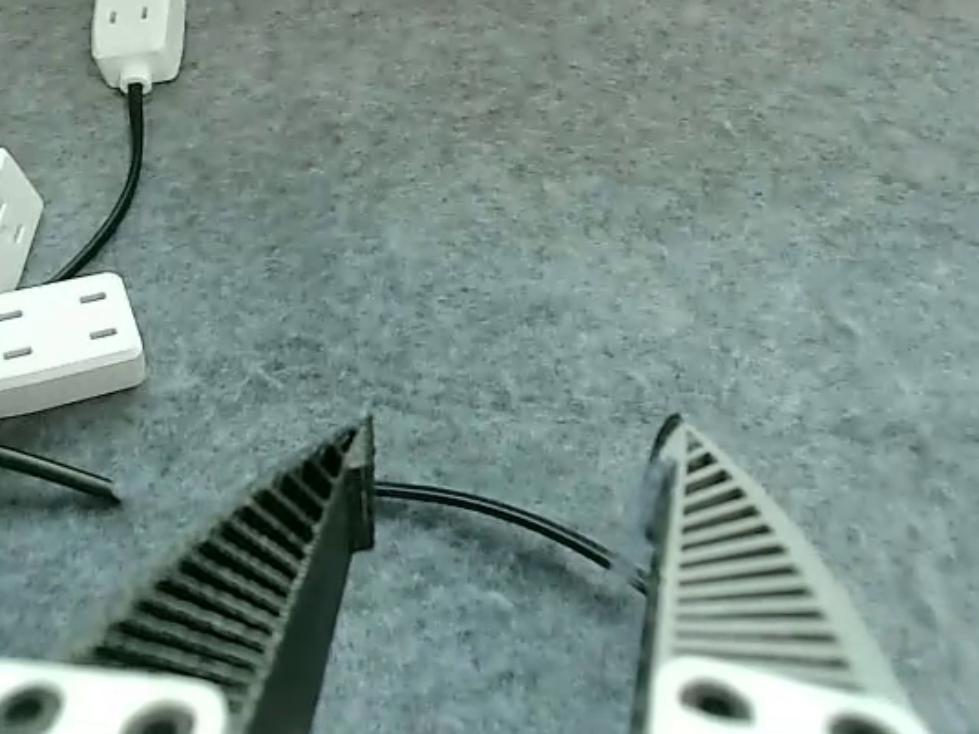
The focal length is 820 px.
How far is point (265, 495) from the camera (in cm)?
11.1
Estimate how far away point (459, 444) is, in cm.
22.0
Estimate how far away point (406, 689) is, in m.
0.186
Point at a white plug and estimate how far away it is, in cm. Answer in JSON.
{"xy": [137, 30], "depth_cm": 30.4}
